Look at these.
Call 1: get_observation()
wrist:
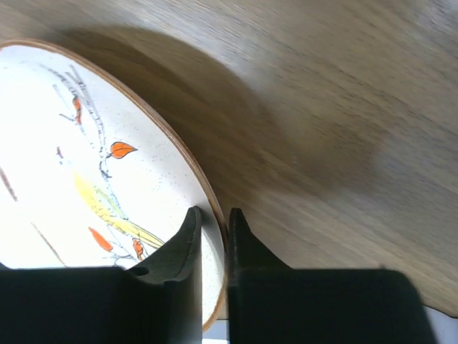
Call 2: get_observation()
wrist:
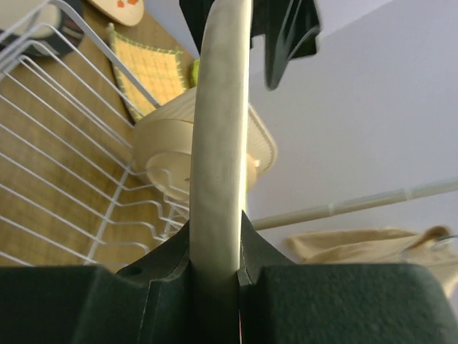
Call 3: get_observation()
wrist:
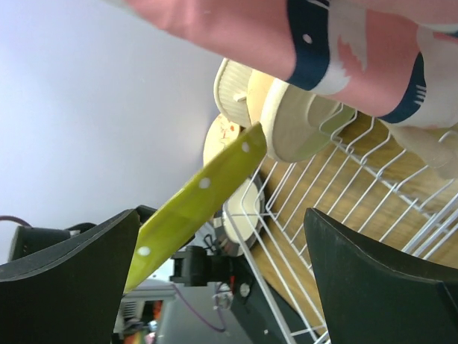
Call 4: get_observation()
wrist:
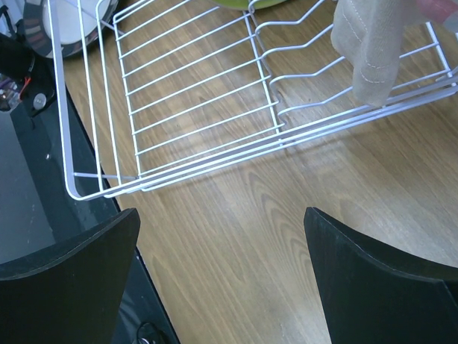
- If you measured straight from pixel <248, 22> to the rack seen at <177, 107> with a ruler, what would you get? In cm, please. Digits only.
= 14.3
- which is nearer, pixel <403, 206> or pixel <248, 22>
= pixel <403, 206>
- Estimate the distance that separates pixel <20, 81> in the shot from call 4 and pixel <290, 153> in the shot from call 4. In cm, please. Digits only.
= 49.9
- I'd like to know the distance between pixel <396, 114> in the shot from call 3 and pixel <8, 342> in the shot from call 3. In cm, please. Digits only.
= 15.5
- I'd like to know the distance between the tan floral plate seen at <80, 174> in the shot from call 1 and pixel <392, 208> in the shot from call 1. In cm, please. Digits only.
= 18.5
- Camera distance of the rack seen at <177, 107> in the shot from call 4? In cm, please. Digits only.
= 40.2
